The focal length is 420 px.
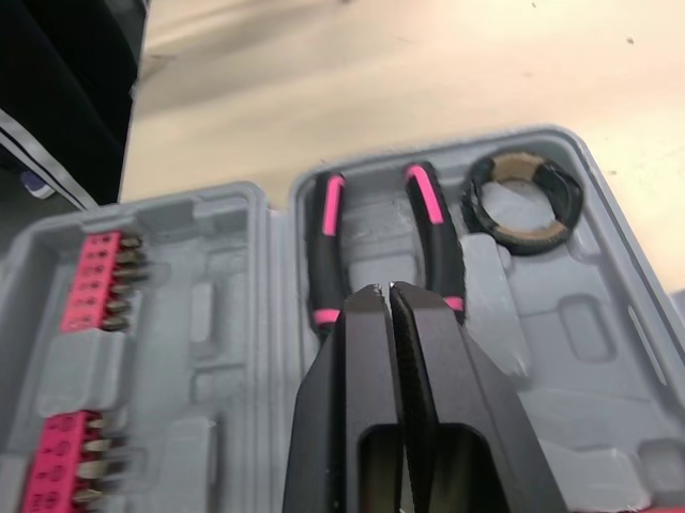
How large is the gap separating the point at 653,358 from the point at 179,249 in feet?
0.60

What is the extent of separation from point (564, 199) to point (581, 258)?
0.081 feet

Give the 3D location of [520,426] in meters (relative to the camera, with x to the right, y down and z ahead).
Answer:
(0.025, 0.024, 0.060)

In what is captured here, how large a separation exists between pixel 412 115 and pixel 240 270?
4.76 inches

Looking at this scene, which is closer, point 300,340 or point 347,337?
point 347,337

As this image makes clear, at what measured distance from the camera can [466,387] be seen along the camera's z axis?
0.06 metres

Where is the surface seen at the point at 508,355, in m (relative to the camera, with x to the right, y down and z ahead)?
(0.054, 0.032, 0.139)

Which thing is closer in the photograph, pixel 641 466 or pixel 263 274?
pixel 641 466

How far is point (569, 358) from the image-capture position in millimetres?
137

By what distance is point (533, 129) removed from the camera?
171mm

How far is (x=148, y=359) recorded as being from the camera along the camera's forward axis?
0.16 m

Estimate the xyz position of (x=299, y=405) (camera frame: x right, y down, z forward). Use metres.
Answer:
(-0.007, 0.023, 0.065)

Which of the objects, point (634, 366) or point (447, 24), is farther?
point (447, 24)

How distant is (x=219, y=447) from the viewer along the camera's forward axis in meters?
0.14

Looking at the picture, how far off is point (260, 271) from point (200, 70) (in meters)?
0.17

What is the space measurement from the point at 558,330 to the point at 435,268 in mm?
46

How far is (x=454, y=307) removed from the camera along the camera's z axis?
5.53 inches

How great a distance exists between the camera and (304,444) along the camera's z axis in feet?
0.20

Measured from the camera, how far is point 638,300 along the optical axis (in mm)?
136

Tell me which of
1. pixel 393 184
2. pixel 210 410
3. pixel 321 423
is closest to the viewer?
pixel 321 423

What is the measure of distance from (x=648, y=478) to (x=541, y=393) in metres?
0.03

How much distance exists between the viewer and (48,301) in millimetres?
181

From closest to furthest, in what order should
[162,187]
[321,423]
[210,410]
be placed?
[321,423], [210,410], [162,187]
